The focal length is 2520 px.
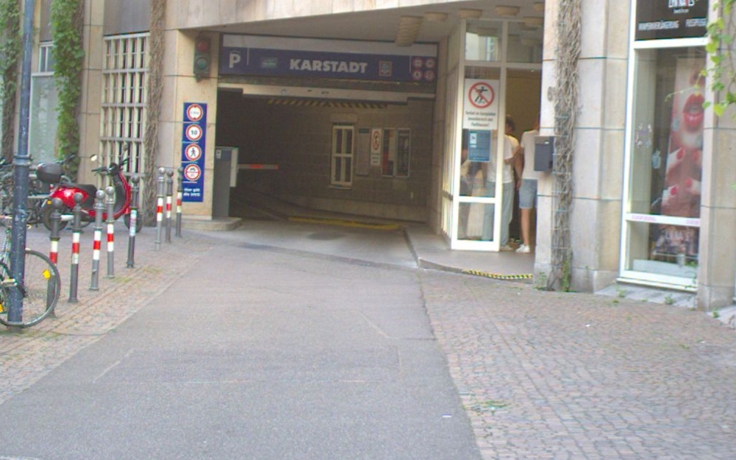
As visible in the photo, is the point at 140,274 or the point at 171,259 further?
the point at 171,259

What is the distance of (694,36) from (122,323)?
705cm

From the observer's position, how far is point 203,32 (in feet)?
135

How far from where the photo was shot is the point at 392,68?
1627 inches

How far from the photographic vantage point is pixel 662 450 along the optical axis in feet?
41.6

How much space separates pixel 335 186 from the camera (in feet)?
162

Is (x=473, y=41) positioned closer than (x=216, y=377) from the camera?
No

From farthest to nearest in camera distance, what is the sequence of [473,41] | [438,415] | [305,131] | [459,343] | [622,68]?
[305,131] > [473,41] > [622,68] > [459,343] > [438,415]

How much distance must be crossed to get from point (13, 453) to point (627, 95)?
49.0 ft

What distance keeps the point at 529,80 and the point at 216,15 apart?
8167mm

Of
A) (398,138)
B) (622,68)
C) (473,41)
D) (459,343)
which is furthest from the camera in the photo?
(398,138)

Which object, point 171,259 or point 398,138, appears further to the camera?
point 398,138

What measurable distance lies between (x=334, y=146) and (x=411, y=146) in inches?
162

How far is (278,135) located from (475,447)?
4013 centimetres

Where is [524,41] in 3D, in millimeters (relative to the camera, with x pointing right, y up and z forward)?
(2087, 2491, 33522)

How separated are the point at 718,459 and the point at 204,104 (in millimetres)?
29296

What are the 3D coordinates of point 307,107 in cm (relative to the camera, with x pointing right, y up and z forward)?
(-123, 247, 5123)

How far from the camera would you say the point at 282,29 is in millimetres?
40013

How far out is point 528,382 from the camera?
16479 millimetres

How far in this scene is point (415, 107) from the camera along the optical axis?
45.7 m

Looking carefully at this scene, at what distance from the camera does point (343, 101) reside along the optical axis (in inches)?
1663

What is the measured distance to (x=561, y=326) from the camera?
70.4ft

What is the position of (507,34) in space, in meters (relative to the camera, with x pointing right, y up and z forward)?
(1.86, 2.60, 33.53)
